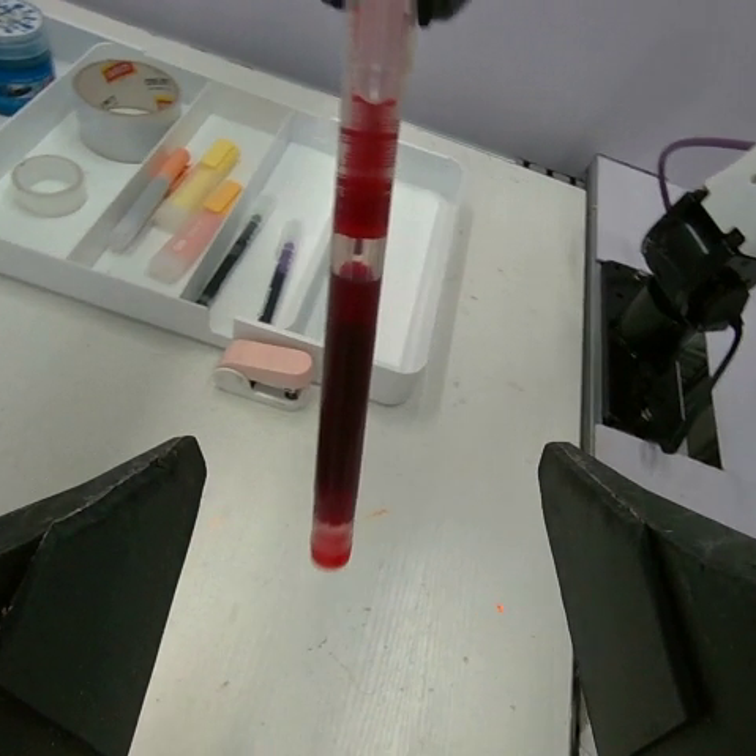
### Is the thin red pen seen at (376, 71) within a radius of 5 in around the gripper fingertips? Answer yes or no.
yes

